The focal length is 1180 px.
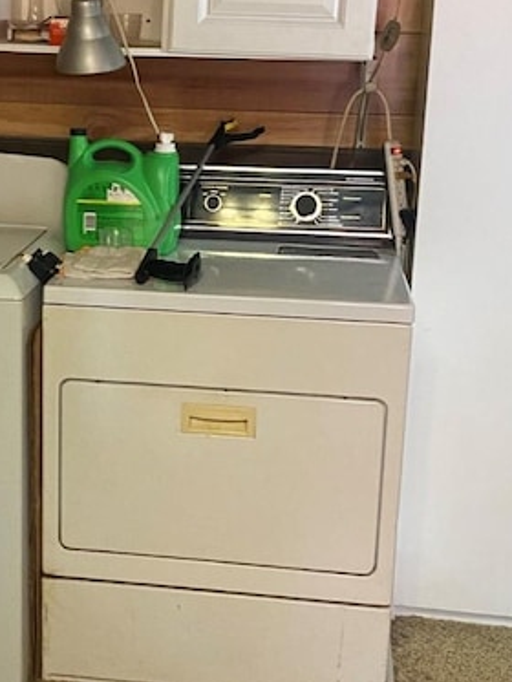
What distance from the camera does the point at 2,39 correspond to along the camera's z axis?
2816 millimetres

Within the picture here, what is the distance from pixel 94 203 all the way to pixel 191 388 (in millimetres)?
555

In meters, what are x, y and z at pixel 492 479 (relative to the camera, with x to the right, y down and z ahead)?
(0.54, 0.32, 2.83)

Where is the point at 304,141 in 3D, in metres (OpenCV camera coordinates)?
(0.12, -0.50, 3.00)

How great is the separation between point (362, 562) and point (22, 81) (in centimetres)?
150

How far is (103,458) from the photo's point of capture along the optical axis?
2425 millimetres

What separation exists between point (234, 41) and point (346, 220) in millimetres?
517

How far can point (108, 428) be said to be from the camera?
2412 mm

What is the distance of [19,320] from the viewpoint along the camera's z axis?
7.57 ft

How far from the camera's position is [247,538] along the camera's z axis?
2454 millimetres

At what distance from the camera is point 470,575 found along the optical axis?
289 centimetres

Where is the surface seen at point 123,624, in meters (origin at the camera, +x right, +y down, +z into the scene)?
(-0.28, 0.60, 2.51)

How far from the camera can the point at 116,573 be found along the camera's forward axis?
2488 mm

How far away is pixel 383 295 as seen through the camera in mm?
2396

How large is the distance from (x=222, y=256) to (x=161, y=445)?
0.52 m

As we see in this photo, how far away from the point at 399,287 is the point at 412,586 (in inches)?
32.6

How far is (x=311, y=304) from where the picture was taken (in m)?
2.33

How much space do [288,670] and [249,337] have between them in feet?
2.36
